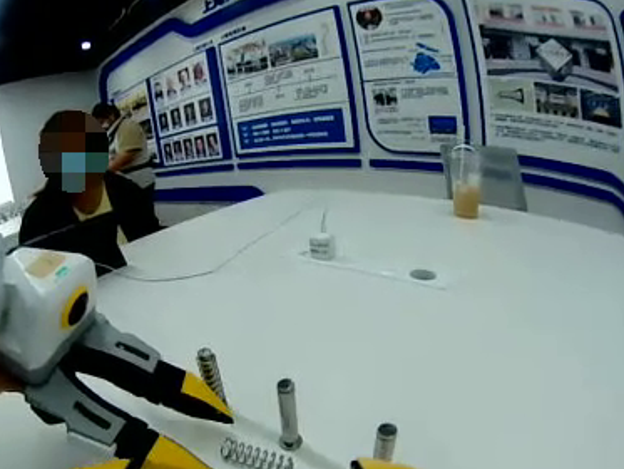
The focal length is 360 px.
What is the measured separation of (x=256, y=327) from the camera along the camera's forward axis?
38.4 centimetres

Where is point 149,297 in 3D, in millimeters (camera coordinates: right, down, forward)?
(-244, 91, 485)

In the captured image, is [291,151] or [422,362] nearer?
[422,362]

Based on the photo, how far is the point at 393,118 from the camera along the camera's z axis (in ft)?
7.08

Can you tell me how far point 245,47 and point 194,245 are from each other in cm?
244.1

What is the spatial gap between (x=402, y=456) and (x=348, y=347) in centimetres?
14.3

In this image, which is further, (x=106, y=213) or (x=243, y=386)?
(x=106, y=213)

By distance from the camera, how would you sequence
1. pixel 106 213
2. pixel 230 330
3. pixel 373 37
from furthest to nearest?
pixel 373 37
pixel 106 213
pixel 230 330

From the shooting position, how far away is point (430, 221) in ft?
2.54

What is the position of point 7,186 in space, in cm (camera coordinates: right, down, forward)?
(-365.1, -80.7, 313.0)

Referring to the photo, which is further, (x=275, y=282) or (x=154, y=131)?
(x=154, y=131)

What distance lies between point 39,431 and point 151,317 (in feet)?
0.74

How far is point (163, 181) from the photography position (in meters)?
3.78

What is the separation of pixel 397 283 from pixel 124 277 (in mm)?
474

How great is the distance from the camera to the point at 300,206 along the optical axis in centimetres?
99.6

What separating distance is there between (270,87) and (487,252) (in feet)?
7.89

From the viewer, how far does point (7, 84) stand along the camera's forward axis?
9.641 ft

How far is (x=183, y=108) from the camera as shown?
10.451 feet

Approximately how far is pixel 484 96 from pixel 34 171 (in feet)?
15.64

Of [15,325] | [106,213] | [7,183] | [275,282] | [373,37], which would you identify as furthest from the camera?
[7,183]

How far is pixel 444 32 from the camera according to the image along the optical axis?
5.788ft

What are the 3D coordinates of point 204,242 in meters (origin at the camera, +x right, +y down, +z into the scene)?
(-0.230, 0.013, 0.736)

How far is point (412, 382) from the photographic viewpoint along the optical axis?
0.28m
